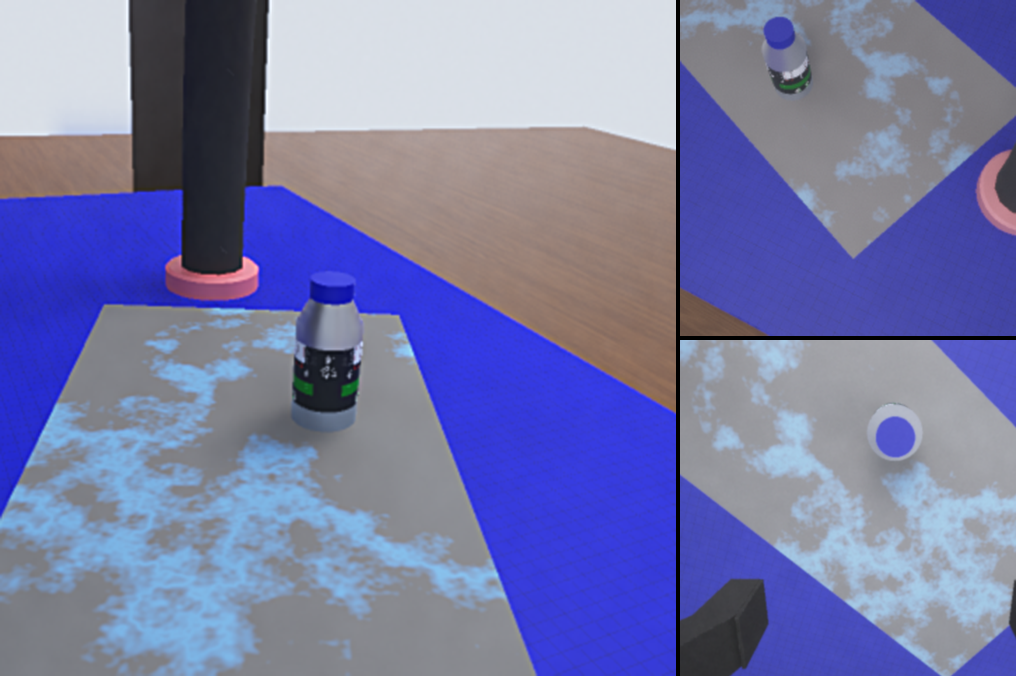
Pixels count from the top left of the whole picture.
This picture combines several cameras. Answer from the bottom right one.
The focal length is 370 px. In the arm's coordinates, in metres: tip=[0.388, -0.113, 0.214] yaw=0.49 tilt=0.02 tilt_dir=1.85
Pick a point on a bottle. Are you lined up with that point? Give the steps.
Bottle: at (895, 432)
Where the gripper would land: (888, 459)
Gap right in the picture ≈ 0.004 m
Gap up in the picture ≈ 0.026 m
Picture right, in the arm's axes = (cos(yaw), sin(yaw)) = (cos(0.49), sin(0.49)) = (0.882, 0.471)
Picture up, in the arm's axes = (-sin(yaw), cos(yaw)) = (-0.471, 0.882)
Move = gap right * picture right + gap up * picture up = 0.004 * (0.882, 0.471) + 0.026 * (-0.471, 0.882) = (-0.009, 0.025) m
Goal = tip + move = (0.388, -0.113) + (-0.009, 0.025) = (0.379, -0.088) m
Distance to move = sqrt((-0.009)^2 + 0.025^2) = 0.027 m
Lined up (within 0.02 m)? 0.027 >= 0.02, so no
